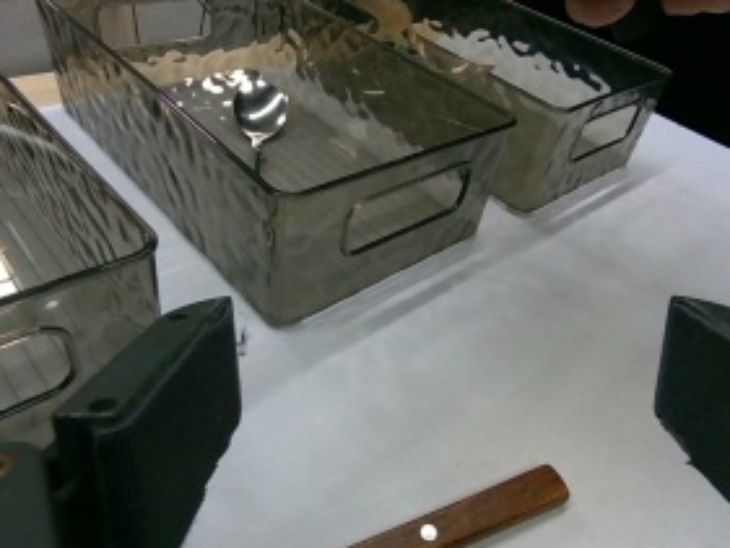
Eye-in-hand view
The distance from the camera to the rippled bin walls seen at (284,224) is 0.23 meters.
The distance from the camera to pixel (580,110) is 0.33 meters.
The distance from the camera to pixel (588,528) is 0.21 meters.
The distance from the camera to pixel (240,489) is 0.21 meters.
